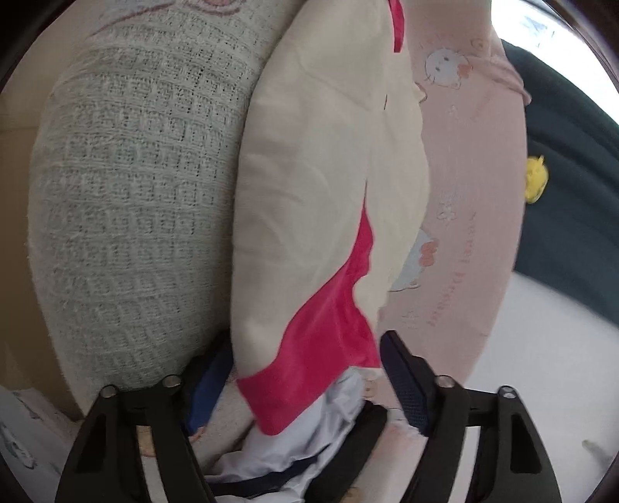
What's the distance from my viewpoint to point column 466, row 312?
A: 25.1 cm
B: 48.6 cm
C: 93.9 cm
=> B
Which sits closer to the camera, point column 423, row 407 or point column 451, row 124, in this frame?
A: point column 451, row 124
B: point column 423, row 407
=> B
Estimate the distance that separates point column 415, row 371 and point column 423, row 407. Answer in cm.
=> 1.6 cm
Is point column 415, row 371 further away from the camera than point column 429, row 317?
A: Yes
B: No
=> B
